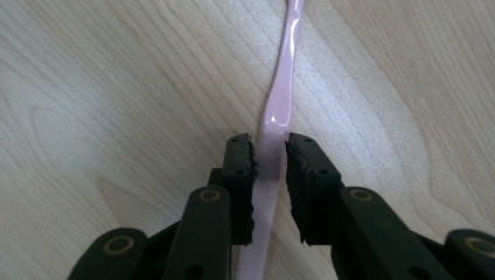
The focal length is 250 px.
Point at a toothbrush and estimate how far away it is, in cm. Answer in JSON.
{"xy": [280, 99], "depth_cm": 11.5}
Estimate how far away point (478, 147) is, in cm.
12.0
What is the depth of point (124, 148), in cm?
11.8
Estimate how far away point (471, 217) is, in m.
0.126
